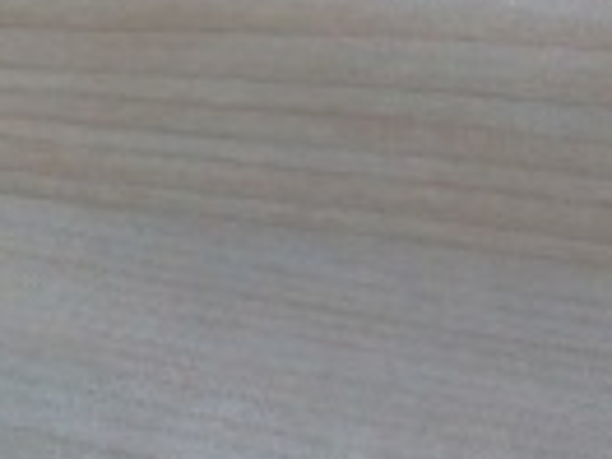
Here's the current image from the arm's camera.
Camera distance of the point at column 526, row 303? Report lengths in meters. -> About 0.119 m.
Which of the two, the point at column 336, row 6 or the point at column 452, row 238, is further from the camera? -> The point at column 336, row 6 is the farther one.
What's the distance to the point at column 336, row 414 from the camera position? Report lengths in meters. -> It's roughly 0.111 m from the lens.
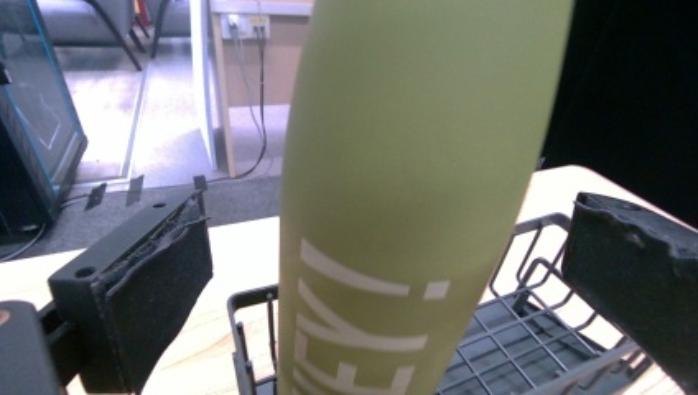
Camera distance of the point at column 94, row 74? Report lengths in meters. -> About 2.514 m.
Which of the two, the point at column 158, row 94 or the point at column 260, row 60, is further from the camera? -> The point at column 158, row 94 is the farther one.
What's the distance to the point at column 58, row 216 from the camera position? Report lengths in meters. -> It's roughly 1.296 m from the lens.
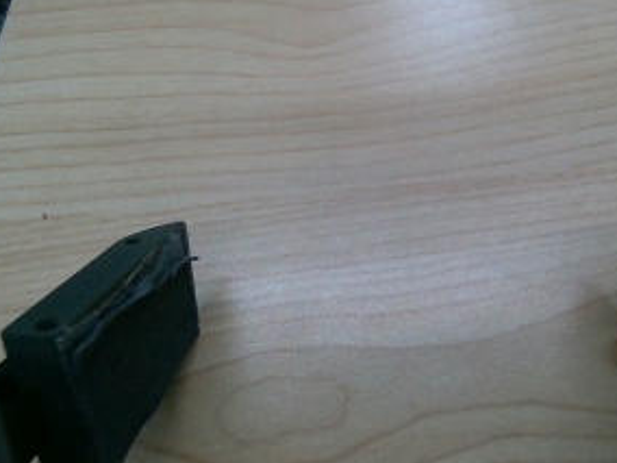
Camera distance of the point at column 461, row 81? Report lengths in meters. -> About 0.160 m.
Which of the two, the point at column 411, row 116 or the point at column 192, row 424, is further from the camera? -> The point at column 411, row 116 is the farther one.
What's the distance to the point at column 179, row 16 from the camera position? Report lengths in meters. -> It's roughly 0.189 m from the lens.
